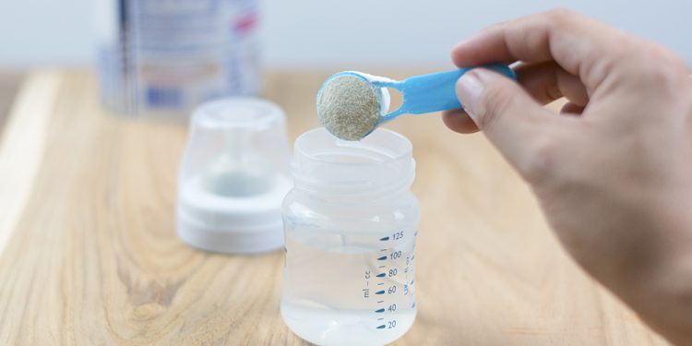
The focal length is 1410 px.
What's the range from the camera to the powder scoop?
Close to 62.4 cm.

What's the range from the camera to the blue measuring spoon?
Close to 62.4 cm.

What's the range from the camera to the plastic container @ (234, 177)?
Close to 74.7 cm.

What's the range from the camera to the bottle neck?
Close to 63.2 cm.

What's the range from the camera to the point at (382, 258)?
Close to 64.4 cm.

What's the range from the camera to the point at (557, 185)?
Close to 56.3 cm.

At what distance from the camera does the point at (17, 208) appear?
That's 77.4 cm.

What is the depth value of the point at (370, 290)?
It's about 64.3 cm away.

